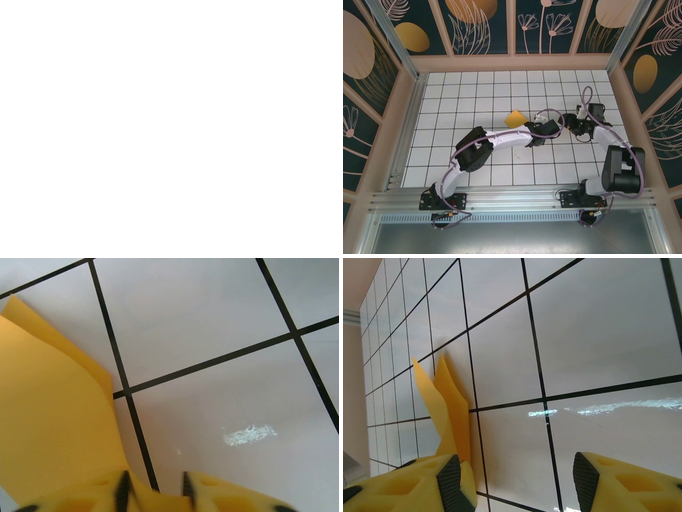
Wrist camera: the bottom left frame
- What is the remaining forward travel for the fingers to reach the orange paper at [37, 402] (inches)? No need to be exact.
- Approx. 2 inches
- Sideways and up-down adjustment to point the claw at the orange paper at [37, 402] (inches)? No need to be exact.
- Left: 3 inches; up: 0 inches
